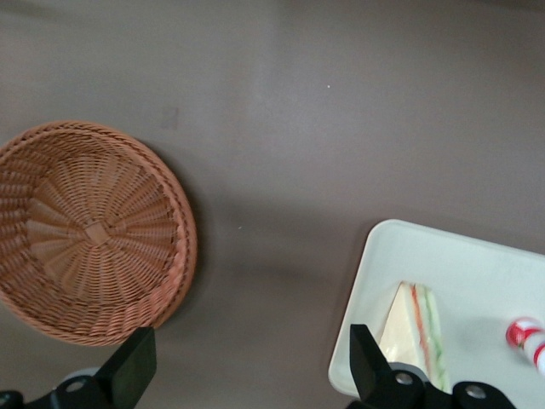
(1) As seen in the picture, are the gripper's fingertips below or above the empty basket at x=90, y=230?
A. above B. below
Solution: B
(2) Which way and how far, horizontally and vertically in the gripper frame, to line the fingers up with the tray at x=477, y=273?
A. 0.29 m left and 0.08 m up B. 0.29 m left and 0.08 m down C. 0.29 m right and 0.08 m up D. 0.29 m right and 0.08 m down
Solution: D
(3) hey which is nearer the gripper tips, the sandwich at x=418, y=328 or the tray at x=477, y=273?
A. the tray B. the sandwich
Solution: B
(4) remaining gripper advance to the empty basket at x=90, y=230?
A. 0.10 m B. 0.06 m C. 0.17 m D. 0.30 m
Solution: D
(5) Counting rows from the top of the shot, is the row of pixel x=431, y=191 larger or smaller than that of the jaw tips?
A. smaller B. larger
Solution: A
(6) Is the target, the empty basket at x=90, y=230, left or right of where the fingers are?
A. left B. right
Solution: A
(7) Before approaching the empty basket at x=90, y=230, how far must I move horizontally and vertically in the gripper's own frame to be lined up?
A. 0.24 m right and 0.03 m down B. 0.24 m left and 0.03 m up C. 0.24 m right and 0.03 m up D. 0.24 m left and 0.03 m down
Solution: D
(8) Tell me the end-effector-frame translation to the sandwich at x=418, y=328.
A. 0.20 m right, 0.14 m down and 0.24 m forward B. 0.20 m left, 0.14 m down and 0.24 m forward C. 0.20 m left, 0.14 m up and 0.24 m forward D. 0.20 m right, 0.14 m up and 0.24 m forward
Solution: A
